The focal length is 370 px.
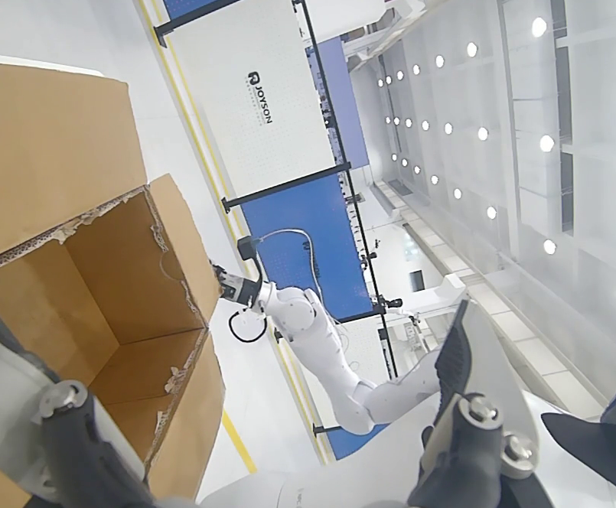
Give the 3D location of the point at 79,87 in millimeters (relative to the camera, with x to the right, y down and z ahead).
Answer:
(-205, -150, 323)

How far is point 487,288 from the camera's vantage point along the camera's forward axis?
22.990ft

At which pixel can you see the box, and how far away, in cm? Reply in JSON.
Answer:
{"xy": [44, 187], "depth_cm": 27.2}

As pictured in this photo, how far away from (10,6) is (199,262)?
5.151ft

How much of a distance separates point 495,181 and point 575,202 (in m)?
1.64

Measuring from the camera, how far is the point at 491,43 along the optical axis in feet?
19.95

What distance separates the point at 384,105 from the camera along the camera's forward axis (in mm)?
8101

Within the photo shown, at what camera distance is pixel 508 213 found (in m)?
6.53

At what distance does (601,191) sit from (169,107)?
524.1 centimetres

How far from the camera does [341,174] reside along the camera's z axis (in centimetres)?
316.9

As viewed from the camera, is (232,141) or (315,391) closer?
(232,141)

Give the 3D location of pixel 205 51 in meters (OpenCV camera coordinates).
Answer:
(-0.772, -1.523, 2.826)

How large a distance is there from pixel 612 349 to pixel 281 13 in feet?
18.80

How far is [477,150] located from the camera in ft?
23.08

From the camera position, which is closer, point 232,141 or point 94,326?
point 94,326

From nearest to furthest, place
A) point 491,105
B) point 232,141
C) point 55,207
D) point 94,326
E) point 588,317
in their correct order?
point 55,207, point 94,326, point 232,141, point 588,317, point 491,105

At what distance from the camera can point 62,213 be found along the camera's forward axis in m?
0.29

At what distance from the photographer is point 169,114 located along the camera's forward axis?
266.1 centimetres
